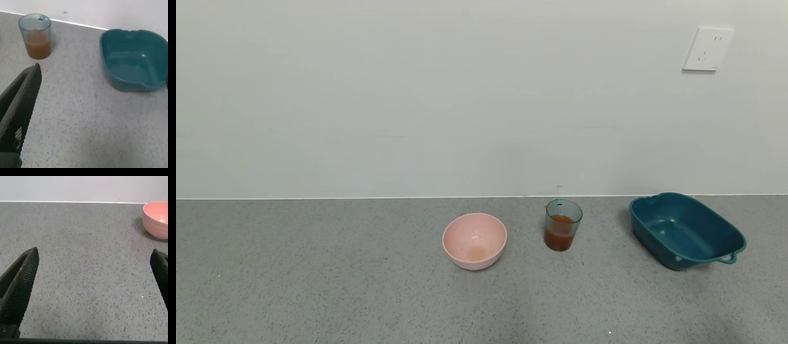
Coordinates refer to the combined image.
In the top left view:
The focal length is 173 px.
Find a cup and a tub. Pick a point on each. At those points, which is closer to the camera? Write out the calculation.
Cup: at (35, 35), depth ≈ 44.8 cm
Tub: at (138, 59), depth ≈ 56.0 cm
Depths: 44.8 < 56.0
Closer: cup
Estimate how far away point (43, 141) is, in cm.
37.3
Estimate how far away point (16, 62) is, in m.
0.509
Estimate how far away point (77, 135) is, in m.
0.389
